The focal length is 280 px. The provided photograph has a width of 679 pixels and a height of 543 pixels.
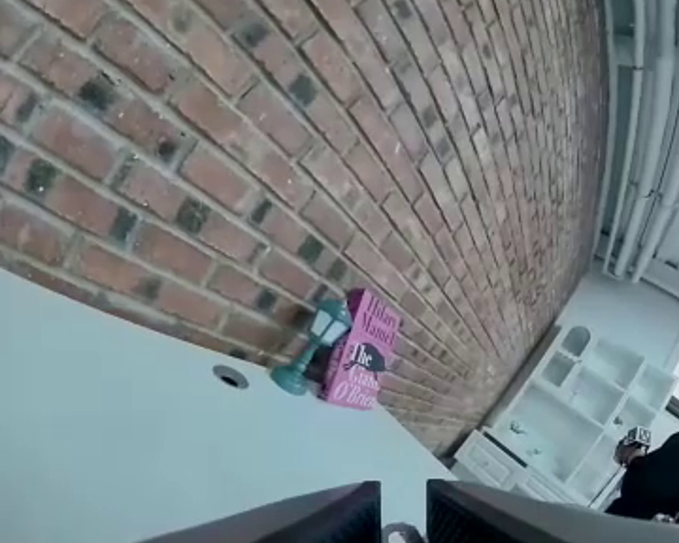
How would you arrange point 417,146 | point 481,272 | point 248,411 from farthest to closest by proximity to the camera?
point 481,272 > point 417,146 > point 248,411

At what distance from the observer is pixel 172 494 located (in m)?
0.17

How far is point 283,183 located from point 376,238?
22.3cm

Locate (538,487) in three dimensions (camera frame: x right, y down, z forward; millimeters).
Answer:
(1464, 1575, 1375)

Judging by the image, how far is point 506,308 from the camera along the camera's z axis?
1.19 meters

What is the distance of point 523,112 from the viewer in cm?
69.8

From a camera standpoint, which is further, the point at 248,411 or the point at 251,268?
the point at 251,268

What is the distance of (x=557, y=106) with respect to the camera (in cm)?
78.6

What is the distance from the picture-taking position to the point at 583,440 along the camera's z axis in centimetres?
138.8

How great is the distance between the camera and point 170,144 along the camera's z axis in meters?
0.35

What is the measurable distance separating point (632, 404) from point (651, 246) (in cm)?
122.5

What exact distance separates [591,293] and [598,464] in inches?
62.51

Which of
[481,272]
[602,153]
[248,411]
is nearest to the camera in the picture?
[248,411]

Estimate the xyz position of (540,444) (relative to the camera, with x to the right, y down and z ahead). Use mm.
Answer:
(1561, 1305, 1583)

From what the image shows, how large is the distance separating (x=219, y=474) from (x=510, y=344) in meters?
1.73

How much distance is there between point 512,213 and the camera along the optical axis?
34.41 inches

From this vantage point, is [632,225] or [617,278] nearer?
[632,225]

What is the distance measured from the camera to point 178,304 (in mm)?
420

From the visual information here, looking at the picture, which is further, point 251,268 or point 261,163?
point 251,268

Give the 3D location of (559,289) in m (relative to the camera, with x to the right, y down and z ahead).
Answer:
(1.587, 0.052, 1.712)

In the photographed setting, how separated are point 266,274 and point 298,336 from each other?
15.4 cm

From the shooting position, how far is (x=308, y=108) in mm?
428

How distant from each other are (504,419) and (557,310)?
1077mm
